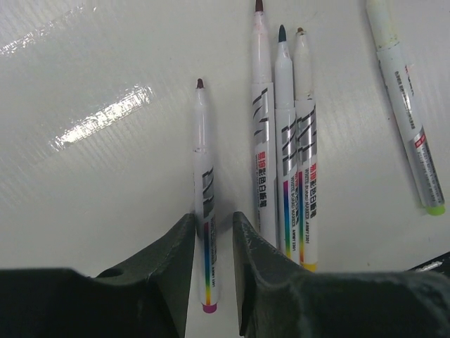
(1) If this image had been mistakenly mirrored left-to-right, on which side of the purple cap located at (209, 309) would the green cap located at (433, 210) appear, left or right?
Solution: Left.
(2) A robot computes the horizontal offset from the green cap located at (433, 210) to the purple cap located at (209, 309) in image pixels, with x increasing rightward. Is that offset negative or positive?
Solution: Negative.
